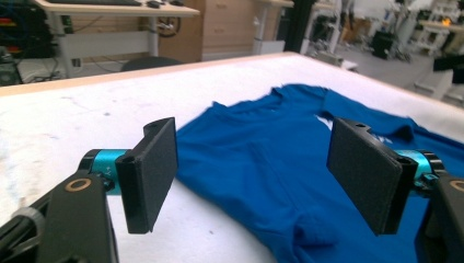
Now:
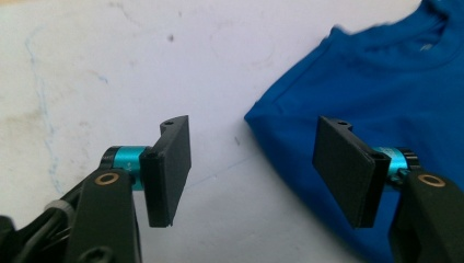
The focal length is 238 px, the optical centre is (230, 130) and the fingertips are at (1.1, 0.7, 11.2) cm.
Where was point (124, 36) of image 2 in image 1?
[72, 114]
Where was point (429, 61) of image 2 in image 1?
[274, 117]
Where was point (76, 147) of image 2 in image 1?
[30, 174]
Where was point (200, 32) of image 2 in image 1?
[128, 110]
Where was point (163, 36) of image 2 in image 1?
[101, 113]
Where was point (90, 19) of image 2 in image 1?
[46, 105]
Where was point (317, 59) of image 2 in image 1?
[201, 117]
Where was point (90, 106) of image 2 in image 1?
[43, 152]
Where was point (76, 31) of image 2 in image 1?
[35, 112]
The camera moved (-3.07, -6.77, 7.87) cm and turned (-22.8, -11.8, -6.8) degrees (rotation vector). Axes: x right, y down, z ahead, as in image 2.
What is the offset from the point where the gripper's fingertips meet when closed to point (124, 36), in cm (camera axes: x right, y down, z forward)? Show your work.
In image 1: (72, 114)
Lens distortion: small
With the camera's turn undone = (72, 114) rotated by (22.8, 11.8, 6.8) degrees = (129, 1)
Parallax in y = 1 - 36 = -35 px
Pixels from centre = 1 - 130 = -129 px
Depth = (focal length · move down - pixels from centre · move ahead) / parallax = (238 · (-6.77) - (-129) · 7.87) / (-35) = (-1611.26 - (-1015.23)) / (-35) = -596.03 / (-35) = 17.0 cm
Right of the camera = (x - centre x) · depth / focal length = (124 - 230) · 17.0 / 238 = -7.6 cm
Down from the camera = (y - centre y) · depth / focal length = (36 - 130) · 17.0 / 238 = -6.7 cm
Offset = (right, down, depth) - fingertips = (-7.6, -6.7, 17.0) - (1.1, 0.7, 11.2) = (-8.7, -7.4, 5.8) cm
Between the fingers? no
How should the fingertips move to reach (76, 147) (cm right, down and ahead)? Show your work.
In image 1: (30, 174)
Lens distortion: small
With the camera's turn undone = (30, 174) rotated by (22.8, 11.8, 6.8) degrees = (101, 59)
Parallax in y = 59 - 147 = -88 px
Pixels from centre = 59 - 130 = -71 px
Depth = (focal length · move down - pixels from centre · move ahead) / parallax = (238 · (-6.77) - (-71) · 7.87) / (-88) = (-1611.26 - (-558.77)) / (-88) = -1052.49 / (-88) = 12.0 cm
Right of the camera = (x - centre x) · depth / focal length = (76 - 230) · 12.0 / 238 = -7.8 cm
Down from the camera = (y - centre y) · depth / focal length = (147 - 130) · 12.0 / 238 = 0.9 cm
Offset = (right, down, depth) - fingertips = (-7.8, 0.9, 12.0) - (1.1, 0.7, 11.2) = (-8.9, 0.2, 0.8) cm
Between the fingers? no
